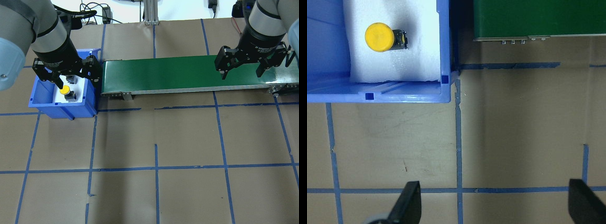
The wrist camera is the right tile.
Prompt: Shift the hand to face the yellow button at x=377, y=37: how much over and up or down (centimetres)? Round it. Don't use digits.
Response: Left: fourteen centimetres / up: twelve centimetres

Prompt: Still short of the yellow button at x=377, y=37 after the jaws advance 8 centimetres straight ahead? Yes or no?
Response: Yes

